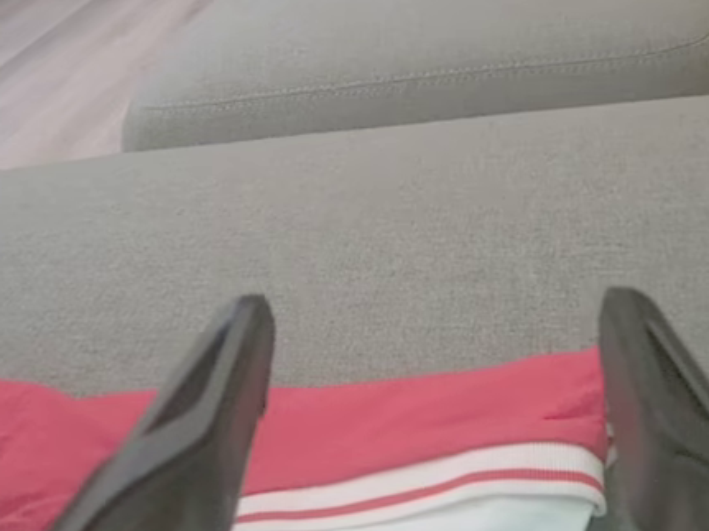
I want the depth gap: how far behind point (701,477) is point (698,160) in millimeters? A rough figure will do. Answer in a sentence.
Point (698,160) is more remote from the camera than point (701,477) by 301 mm.

I'd like the distance from the camera to point (435,50). Measure in millimeters. A rough figure will do. Answer in a sentence.
Point (435,50) sits 659 mm from the camera.

How far are point (698,160) and point (175,319) from each other in millimeters? A rough figure will do. Answer in a sentence.
The 3D distance between point (698,160) and point (175,319) comes to 255 mm.

Which is the more distant of point (507,140) and point (89,347)? Answer in a sentence.
As for point (507,140) and point (89,347), the farther away is point (507,140).

How far into the scene is point (0,393), counting from the camera in millimeters? A rough figure will do. Answer in a sentence.
Looking through the camera, point (0,393) is about 318 mm away.

